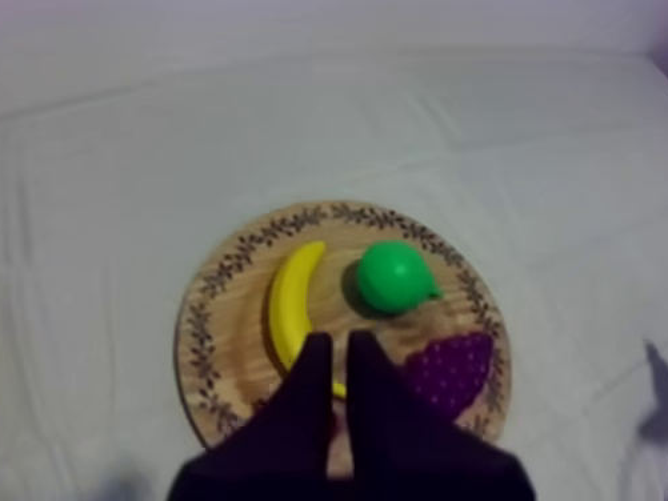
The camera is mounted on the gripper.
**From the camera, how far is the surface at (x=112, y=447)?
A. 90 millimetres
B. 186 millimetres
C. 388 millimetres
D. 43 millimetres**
C.

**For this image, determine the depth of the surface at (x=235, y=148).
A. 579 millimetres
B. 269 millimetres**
A.

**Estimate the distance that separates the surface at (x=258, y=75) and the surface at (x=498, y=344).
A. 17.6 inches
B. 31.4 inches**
A.

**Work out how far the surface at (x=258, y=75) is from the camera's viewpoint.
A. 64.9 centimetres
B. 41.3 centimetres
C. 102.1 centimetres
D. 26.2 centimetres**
A.

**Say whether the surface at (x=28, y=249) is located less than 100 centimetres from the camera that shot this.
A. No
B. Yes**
B.

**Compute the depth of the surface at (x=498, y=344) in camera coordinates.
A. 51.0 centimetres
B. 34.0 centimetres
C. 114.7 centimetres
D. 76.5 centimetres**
A.

